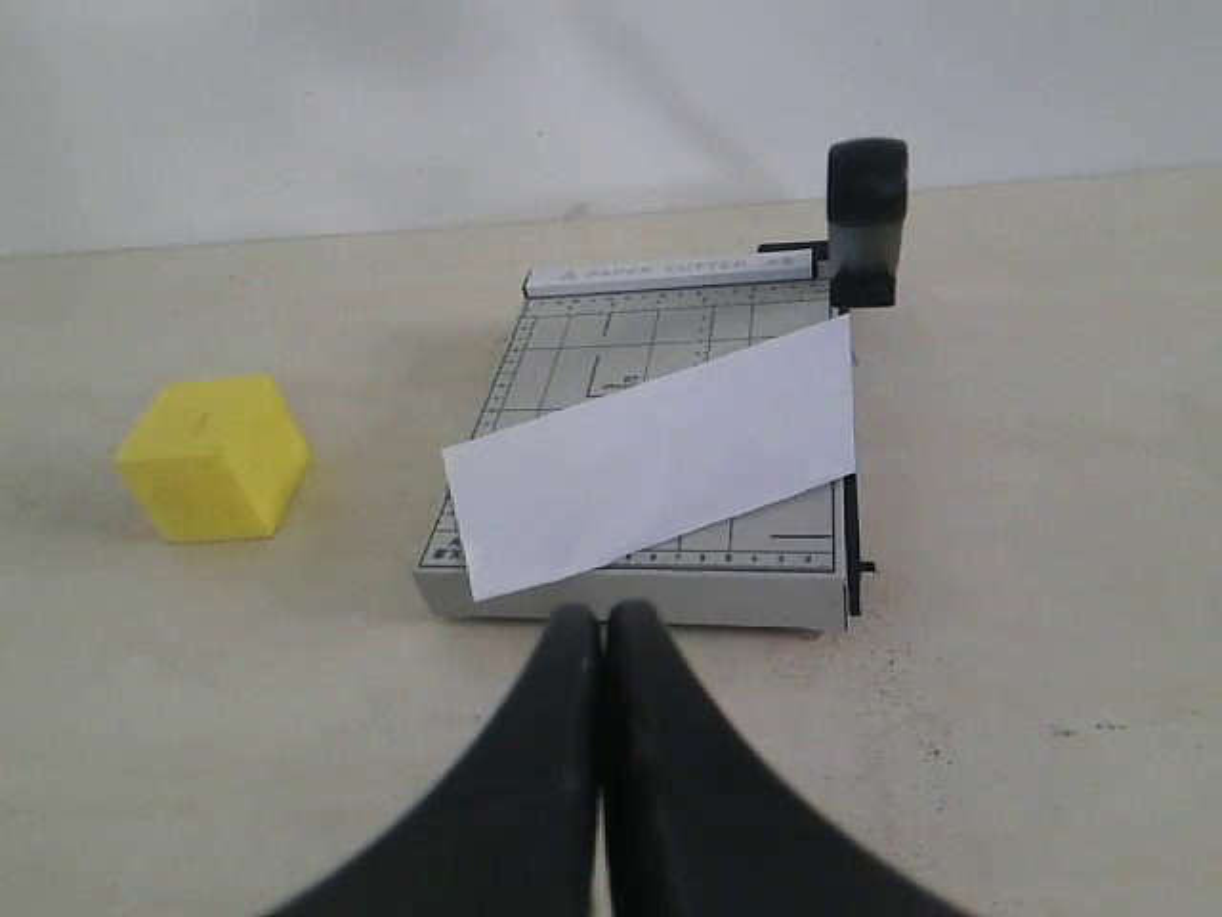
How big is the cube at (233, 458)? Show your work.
Physical size: about 9.4 cm
Endpoints: (117, 467), (309, 453)
Apparent size = sqrt((309 - 117)^2 + (467 - 453)^2) = 193 px
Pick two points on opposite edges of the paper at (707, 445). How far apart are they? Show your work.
Physical size: about 18.2 cm
Endpoints: (459, 528), (852, 397)
Apparent size = sqrt((852 - 459)^2 + (528 - 397)^2) = 414 px
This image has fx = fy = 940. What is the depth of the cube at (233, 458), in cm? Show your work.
Depth = focal length * physical size / apparent size = 940 * 9.4 / 193 = 45.8 cm
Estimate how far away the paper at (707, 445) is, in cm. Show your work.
Depth = focal length * physical size / apparent size = 940 * 18.2 / 414 = 41.3 cm
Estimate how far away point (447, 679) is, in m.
0.396
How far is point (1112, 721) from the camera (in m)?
0.328
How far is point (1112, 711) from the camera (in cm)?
33.1
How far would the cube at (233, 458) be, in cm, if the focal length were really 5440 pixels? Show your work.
Depth = focal length * physical size / apparent size = 5440 * 9.4 / 193 = 265.0 cm
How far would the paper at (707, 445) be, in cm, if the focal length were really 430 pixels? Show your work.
Depth = focal length * physical size / apparent size = 430 * 18.2 / 414 = 18.9 cm
